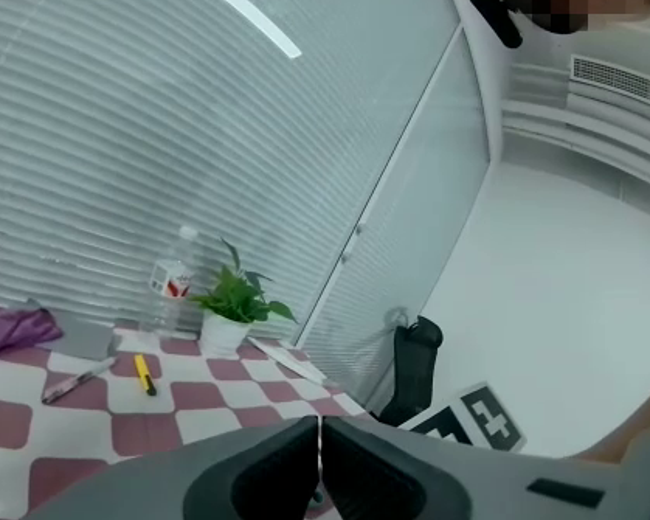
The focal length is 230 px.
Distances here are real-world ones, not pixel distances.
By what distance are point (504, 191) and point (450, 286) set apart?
90.6 cm

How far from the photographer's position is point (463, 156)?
129.3cm

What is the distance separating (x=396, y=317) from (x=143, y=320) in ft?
4.293

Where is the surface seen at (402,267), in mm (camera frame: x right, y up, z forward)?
(403, -34, 1190)

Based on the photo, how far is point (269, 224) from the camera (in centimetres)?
58.6

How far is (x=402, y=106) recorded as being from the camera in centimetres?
77.5

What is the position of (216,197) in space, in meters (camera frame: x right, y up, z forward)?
(-0.230, 0.138, 0.476)

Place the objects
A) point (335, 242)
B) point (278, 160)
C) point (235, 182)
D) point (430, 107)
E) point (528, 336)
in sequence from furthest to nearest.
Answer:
point (528, 336) → point (430, 107) → point (335, 242) → point (278, 160) → point (235, 182)

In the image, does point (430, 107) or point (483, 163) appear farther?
point (483, 163)

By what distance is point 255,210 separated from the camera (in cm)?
54.8

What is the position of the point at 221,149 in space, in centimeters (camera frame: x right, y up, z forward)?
(-21.1, 23.4, 45.1)

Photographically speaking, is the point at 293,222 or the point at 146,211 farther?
the point at 293,222

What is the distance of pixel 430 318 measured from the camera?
160.6 centimetres

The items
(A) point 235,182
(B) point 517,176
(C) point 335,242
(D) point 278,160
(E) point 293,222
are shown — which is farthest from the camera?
(B) point 517,176

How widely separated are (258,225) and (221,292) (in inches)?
7.93

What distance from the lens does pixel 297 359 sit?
60.9cm

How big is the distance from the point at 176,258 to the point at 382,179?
0.686m

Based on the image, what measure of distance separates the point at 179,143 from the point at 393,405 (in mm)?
1450

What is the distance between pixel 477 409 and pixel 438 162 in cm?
123.3

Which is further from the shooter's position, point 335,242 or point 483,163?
point 483,163

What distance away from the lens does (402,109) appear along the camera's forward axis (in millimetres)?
780

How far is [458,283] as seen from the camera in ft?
5.221

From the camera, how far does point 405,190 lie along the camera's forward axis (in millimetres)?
972
